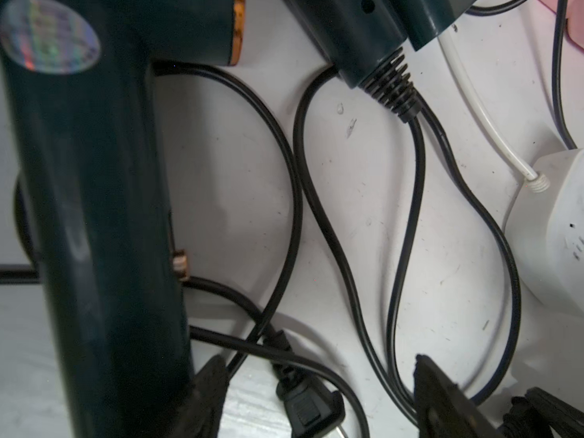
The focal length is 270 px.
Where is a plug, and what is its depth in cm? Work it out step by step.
Location: (315, 407)
Endpoints: (287, 415), (343, 399)
Size in pixels = sqrt((343 - 287)^2 + (415 - 399)^2) = 58 px
Real size ≈ 2.6 cm
Distance from the camera = focal length * real size / size in pixels = 270 * 2.6 / 58 = 12.1 cm
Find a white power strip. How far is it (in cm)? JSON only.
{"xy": [570, 263], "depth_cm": 17.3}
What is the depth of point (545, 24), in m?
0.219
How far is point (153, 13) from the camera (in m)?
0.070
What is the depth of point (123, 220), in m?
0.071
